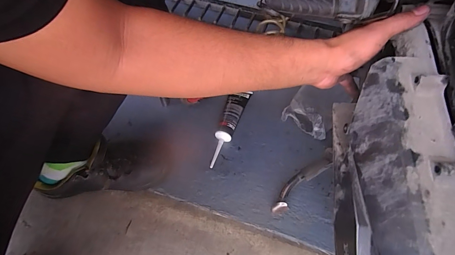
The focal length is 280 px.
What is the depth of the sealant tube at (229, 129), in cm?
67.1
